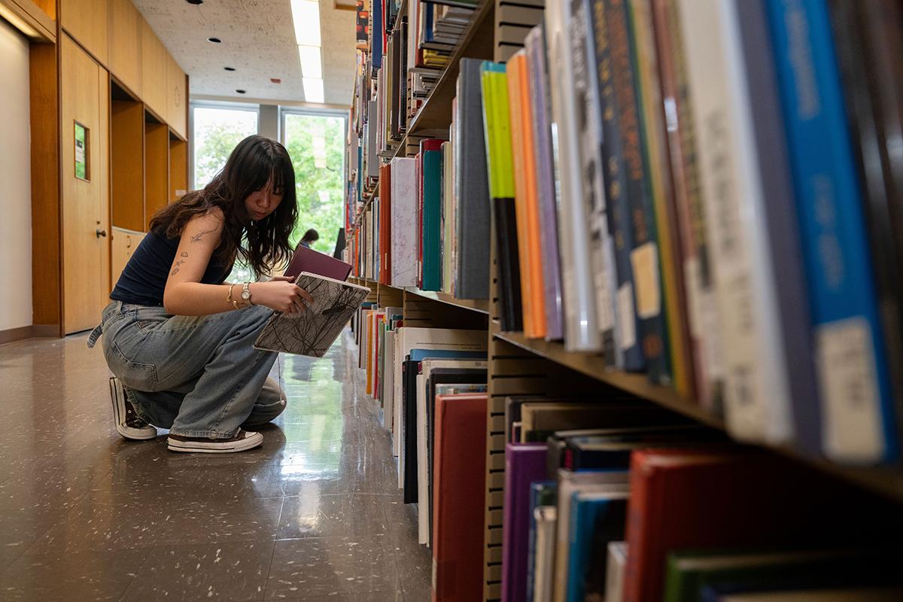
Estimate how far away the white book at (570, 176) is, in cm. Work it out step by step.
Opposite edges: (561, 0), (583, 352)
True size ≈ 27.8 cm
Size in the image = √((583 − 561)² + (352 − 0)²) = 353 px
Focal length ≈ 590 px
Distance = focal length × true size ÷ size in the image = 590 × 27.8 ÷ 353 = 46.5 cm
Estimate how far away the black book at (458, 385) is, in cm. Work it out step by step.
Opposite edges: (430, 368), (429, 544)
True size ≈ 28.5 cm
Size in the image = √((430 − 429)² + (544 − 368)²) = 176 px
Distance = focal length × true size ÷ size in the image = 590 × 28.5 ÷ 176 = 95.5 cm
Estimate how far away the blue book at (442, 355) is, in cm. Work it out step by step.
Opposite edges: (406, 356), (487, 356)
True size ≈ 15.4 cm
Size in the image = 487 − 406 = 81 px
Distance = focal length × true size ÷ size in the image = 590 × 15.4 ÷ 81 = 112.2 cm
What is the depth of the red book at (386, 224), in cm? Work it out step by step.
Opposite edges: (384, 164), (385, 285)
True size ≈ 31.8 cm
Size in the image = √((385 − 384)² + (285 − 164)²) = 121 px
Distance = focal length × true size ÷ size in the image = 590 × 31.8 ÷ 121 = 155.1 cm
